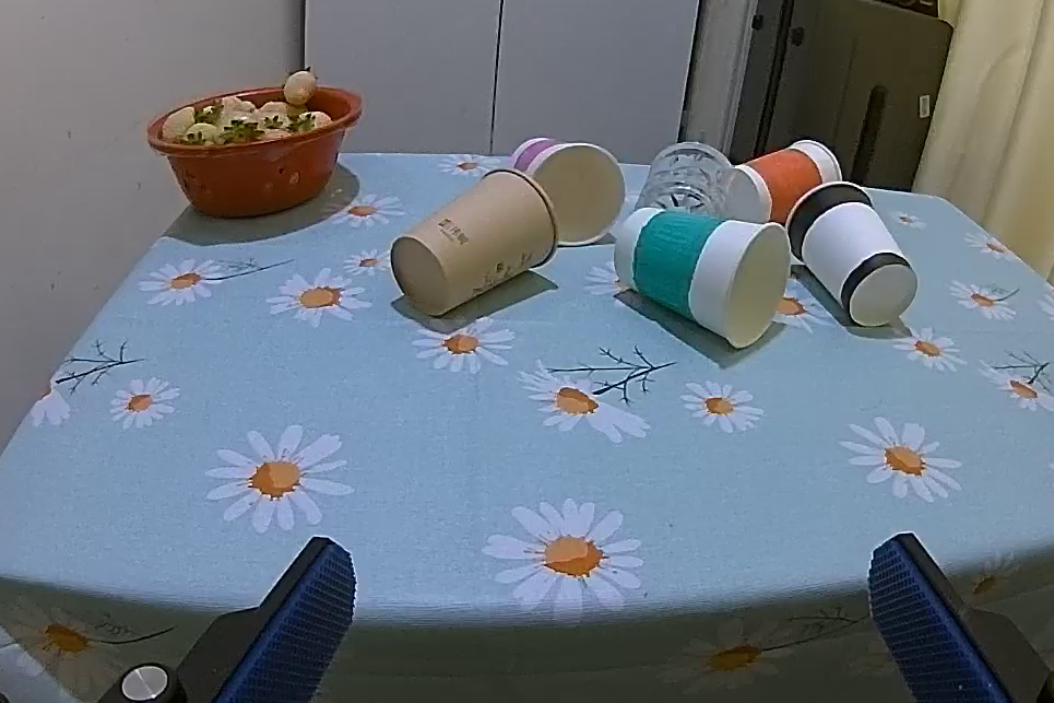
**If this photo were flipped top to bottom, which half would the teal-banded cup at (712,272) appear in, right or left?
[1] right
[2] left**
1

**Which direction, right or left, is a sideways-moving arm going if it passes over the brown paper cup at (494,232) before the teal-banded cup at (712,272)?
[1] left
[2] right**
2

